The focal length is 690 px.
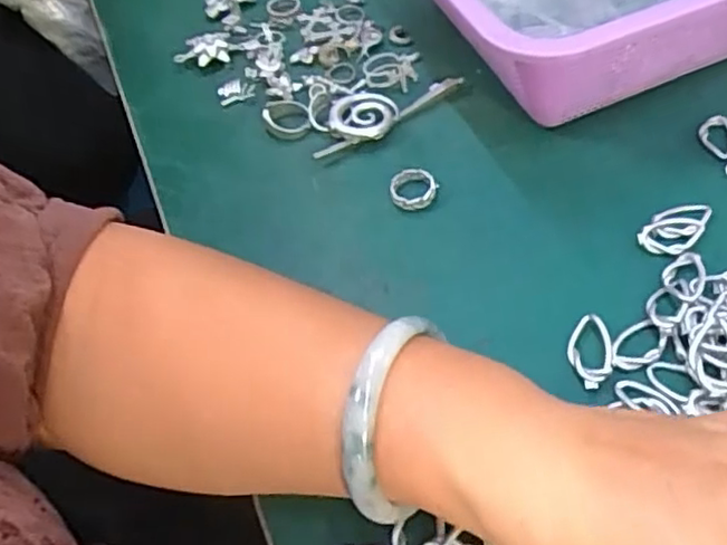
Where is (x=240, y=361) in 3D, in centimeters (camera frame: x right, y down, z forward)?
(-3.9, 2.9, 24.9)

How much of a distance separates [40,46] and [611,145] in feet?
2.397

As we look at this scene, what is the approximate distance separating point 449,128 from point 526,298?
0.124 m

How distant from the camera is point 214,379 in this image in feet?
0.819

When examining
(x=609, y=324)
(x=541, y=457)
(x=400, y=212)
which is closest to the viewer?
(x=541, y=457)

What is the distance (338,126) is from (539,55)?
134mm

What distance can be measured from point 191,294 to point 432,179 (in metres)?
0.147

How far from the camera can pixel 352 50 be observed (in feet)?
1.454

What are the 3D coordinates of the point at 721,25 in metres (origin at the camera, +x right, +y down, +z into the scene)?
(0.191, -0.132, 0.330)

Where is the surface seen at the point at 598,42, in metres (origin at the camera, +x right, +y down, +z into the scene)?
(0.108, -0.105, 0.295)

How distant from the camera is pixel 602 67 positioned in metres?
0.318

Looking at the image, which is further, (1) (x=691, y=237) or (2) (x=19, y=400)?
(1) (x=691, y=237)

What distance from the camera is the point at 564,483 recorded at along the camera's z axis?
19.6 cm

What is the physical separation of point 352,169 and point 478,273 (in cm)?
9.4

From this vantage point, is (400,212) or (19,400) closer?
(19,400)

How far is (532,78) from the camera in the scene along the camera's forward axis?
321 millimetres

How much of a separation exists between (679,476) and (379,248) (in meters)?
0.195

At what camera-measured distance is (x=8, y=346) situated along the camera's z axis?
0.241m

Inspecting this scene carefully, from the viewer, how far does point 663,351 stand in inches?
11.16

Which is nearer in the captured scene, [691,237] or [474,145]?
[691,237]

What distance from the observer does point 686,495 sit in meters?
0.184

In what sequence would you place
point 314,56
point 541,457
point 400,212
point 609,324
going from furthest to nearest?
point 314,56
point 400,212
point 609,324
point 541,457

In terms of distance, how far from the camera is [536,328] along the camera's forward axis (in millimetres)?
308
